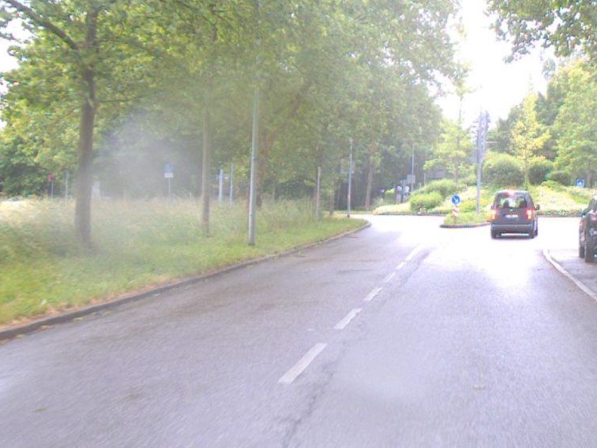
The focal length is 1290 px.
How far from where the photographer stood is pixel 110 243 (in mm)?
29243

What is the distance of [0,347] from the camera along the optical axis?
13.8 meters

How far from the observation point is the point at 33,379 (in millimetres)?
11239

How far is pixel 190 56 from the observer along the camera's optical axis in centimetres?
2862

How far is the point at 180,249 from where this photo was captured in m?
29.6

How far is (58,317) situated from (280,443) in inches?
341

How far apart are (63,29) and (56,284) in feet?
36.7

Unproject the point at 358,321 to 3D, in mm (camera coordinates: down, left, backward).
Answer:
(1159, -754, -16154)

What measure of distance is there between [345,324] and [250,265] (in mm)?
13597

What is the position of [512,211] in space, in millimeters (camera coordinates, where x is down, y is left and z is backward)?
(-461, -8435, -50153)

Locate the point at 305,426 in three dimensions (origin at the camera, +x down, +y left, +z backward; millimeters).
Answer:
(1293, -52, -8711)

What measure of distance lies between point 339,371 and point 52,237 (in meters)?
16.0

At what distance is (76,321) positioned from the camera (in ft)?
55.2

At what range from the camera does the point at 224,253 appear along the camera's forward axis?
30.3 m

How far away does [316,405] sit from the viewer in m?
9.53

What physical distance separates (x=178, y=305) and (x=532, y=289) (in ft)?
19.5

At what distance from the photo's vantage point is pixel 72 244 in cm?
2634

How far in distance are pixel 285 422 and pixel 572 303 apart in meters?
10.3
